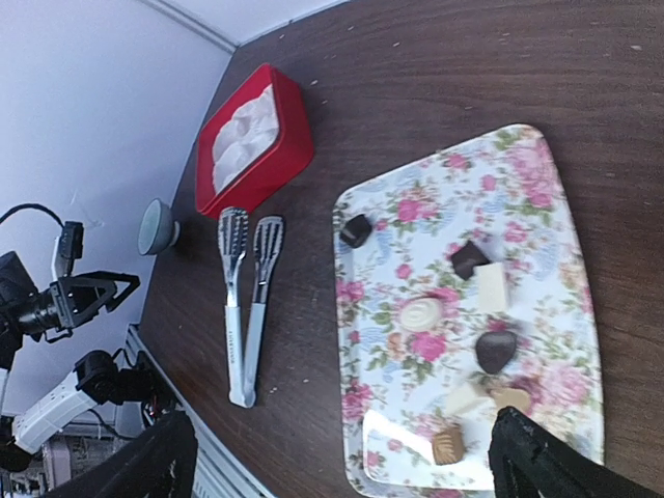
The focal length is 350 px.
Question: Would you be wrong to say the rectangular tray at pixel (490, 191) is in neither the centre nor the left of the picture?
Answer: no

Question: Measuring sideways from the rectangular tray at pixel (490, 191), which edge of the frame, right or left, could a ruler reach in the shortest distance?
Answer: right

